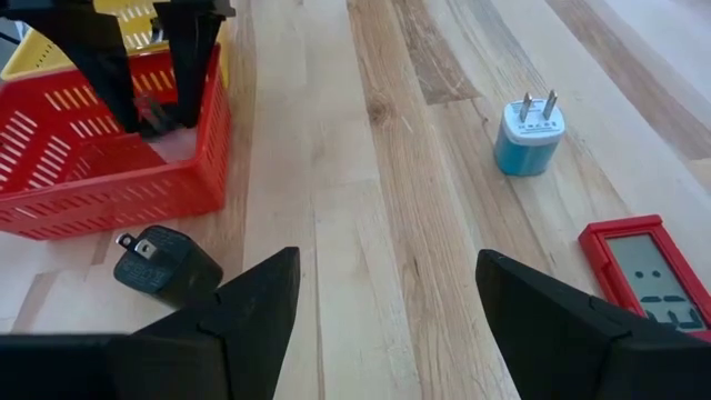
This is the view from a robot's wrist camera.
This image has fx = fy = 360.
Q: Would the hand remain short of the blue-and-white plug at column 531, row 136 following a 4 cm forward move along its axis? Reply YES or NO.
A: YES
Q: Does the hand's line of travel pass the black plug at column 167, row 265 at a distance of 4.9 cm or less? Reply YES or NO.
A: NO
Q: up or down in the picture so the gripper points at the small red clock at column 651, row 272
A: Down
Q: Test item: indicate whether the blue-and-white plug at column 531, row 136 is located left or right of the gripper.
A: Right
Q: Tell me the sideways offset of the small red clock at column 651, row 272 relative to the end effector.
A: Right 12.6 cm
Q: How far ahead of the fingertips, in the direction they point, is the black plug at column 167, row 265?
A: About 5.3 cm
Q: If we only count the gripper's forward direction, how far is the small red clock at column 651, row 272 from the fingertips?
A: About 4.9 cm
